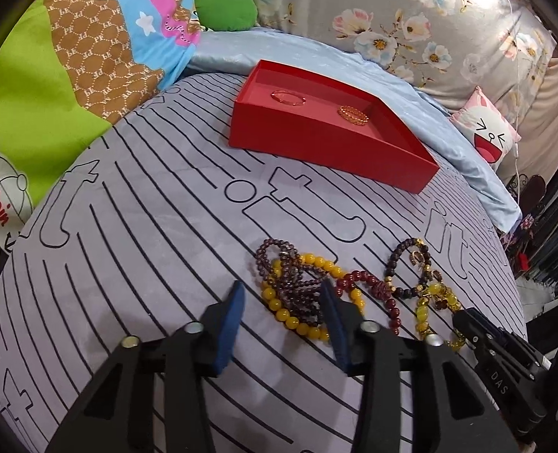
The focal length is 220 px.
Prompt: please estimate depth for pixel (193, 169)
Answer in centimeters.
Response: 17.6 cm

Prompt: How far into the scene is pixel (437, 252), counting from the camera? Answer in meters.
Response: 0.196 m

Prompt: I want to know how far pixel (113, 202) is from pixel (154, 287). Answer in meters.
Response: 0.078 m

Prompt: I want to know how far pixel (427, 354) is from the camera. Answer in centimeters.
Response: 5.3 cm

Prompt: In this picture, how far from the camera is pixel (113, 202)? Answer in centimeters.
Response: 13.5 cm

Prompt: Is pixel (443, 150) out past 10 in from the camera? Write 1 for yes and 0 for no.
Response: 1

